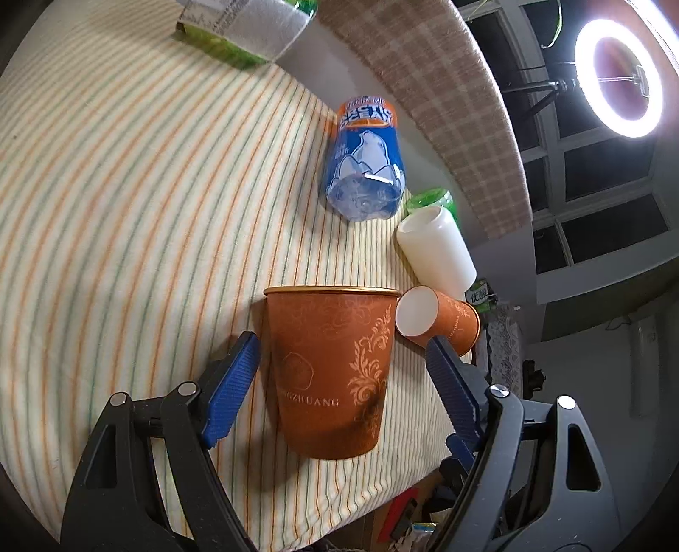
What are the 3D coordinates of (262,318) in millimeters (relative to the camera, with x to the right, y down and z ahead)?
(-45, 28, 145)

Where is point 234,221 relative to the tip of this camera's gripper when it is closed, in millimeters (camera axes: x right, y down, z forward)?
(-62, -63, 14)

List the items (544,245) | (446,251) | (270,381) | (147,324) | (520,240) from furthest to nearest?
(544,245), (520,240), (446,251), (270,381), (147,324)

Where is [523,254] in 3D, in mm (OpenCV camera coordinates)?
(537, -43, 632)

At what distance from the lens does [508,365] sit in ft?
3.158

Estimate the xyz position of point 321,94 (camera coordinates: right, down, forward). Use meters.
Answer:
(-0.024, -0.221, 0.277)

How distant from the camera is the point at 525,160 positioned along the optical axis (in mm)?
1132

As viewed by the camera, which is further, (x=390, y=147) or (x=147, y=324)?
(x=390, y=147)

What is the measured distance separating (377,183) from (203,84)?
0.505 ft

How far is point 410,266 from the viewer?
1.051 ft

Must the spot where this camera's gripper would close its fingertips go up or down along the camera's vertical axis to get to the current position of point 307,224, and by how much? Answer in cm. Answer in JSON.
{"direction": "up", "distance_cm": 6.8}

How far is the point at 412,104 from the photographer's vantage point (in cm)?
28.3

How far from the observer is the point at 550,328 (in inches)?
51.38

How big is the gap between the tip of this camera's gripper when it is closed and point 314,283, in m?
0.062

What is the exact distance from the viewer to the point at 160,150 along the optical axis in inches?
4.33

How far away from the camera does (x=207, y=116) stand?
0.451 feet

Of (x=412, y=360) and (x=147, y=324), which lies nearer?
(x=147, y=324)

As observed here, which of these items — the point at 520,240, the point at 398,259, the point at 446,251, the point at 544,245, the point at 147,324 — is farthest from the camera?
the point at 544,245

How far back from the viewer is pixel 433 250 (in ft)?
0.889

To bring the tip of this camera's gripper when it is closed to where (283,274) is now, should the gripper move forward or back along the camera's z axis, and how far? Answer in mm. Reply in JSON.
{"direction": "forward", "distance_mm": 34}

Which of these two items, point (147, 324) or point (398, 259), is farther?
point (398, 259)

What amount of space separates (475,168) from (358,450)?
432 millimetres

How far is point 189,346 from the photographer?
0.107m

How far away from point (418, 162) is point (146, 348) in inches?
16.36

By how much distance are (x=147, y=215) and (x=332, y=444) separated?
0.142 meters

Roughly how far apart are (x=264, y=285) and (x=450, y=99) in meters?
0.318

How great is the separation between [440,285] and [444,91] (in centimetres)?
24.7
